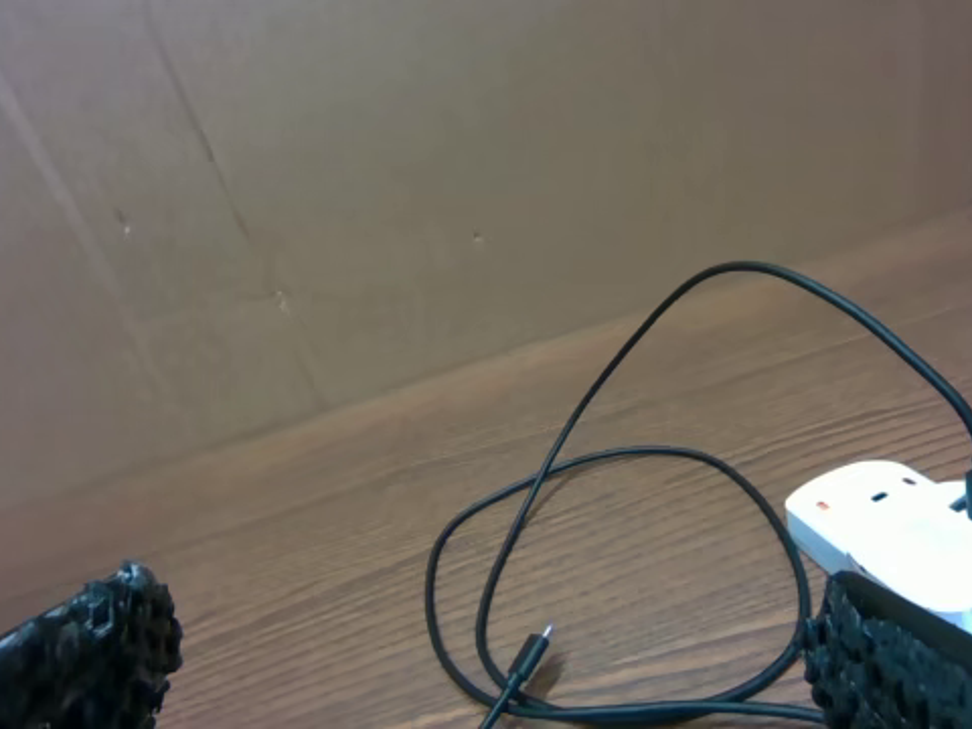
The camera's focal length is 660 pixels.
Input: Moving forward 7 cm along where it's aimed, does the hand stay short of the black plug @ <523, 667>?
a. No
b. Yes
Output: b.
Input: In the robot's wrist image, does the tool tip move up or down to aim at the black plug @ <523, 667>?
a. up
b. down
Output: b.
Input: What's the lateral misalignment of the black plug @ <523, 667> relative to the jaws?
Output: right 0.9 cm
